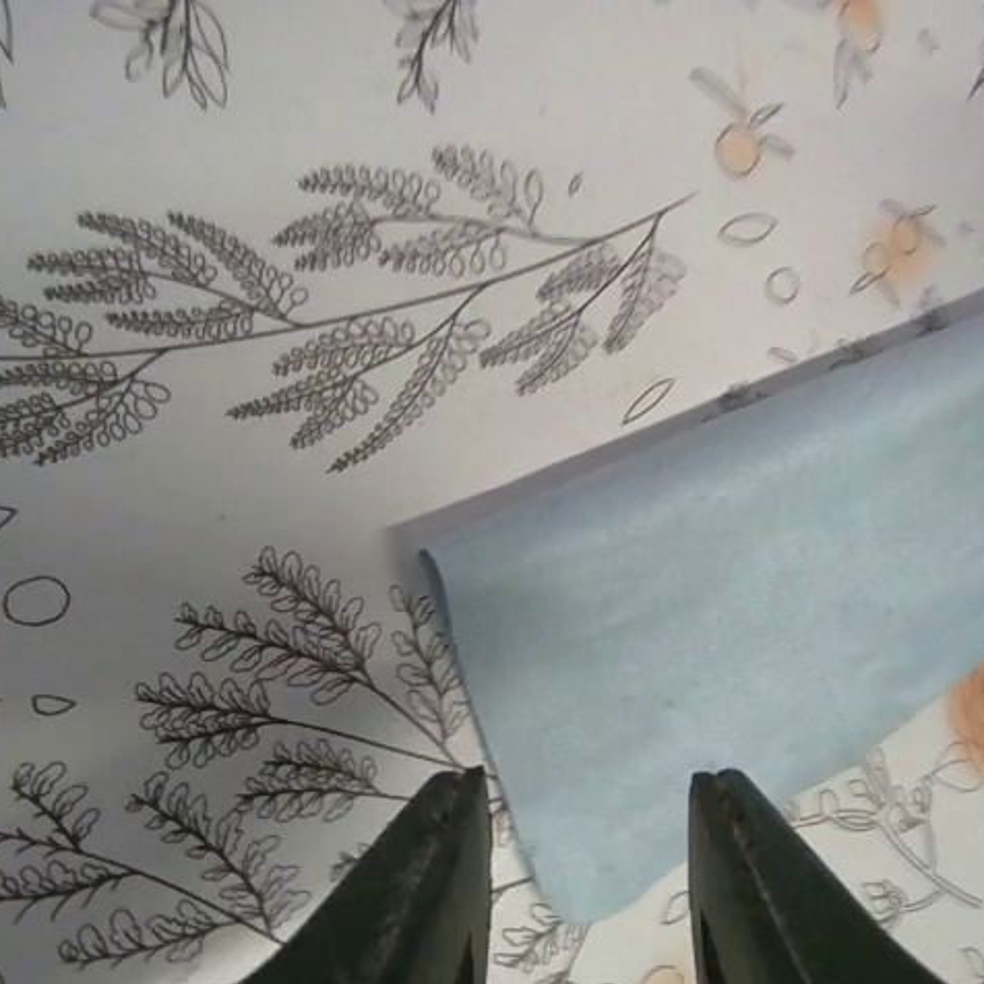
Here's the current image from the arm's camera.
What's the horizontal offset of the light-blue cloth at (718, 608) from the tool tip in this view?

2.1 centimeters to the right

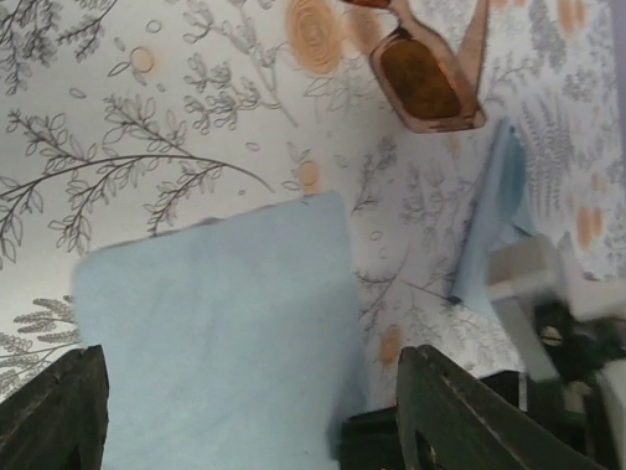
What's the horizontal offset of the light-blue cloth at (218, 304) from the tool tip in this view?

1.2 centimeters to the left

